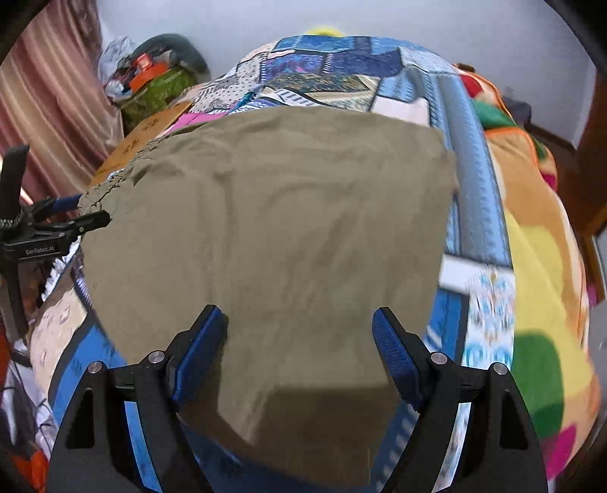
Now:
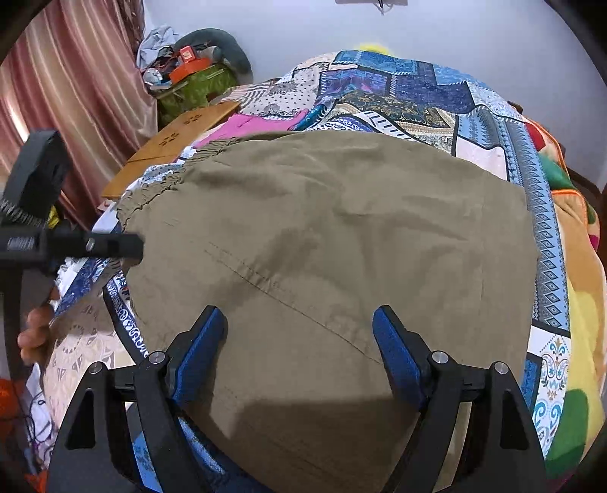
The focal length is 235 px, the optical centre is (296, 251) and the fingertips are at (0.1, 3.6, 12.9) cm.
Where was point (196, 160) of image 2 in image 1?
[135, 159]
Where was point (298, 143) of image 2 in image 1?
[210, 129]
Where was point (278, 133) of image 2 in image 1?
[199, 124]
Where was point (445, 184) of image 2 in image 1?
[342, 137]
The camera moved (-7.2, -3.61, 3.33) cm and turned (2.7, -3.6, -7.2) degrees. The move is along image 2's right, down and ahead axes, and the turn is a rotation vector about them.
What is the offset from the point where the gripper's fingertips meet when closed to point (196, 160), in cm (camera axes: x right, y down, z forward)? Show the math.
Match in image 1: (135, 159)
Lens distortion: too large to triangulate
Depth by eye: about 21.5 cm
Right of the camera: about -10.4 cm
Down from the camera: about -9.5 cm
Offset = (right, down, depth) - fingertips = (-10.4, -9.5, 21.5) - (0.1, 3.6, 12.9) = (-10.5, -13.1, 8.6) cm
Between the fingers? no
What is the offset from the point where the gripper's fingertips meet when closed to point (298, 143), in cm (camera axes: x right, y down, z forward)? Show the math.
Match in image 1: (210, 129)
Lens distortion: too large to triangulate
Depth by eye: about 21.6 cm
Right of the camera: about 0.2 cm
Down from the camera: about -10.8 cm
Offset = (right, down, depth) - fingertips = (0.2, -10.8, 21.6) - (0.1, 3.6, 12.9) = (0.1, -14.4, 8.7) cm
Between the fingers? no
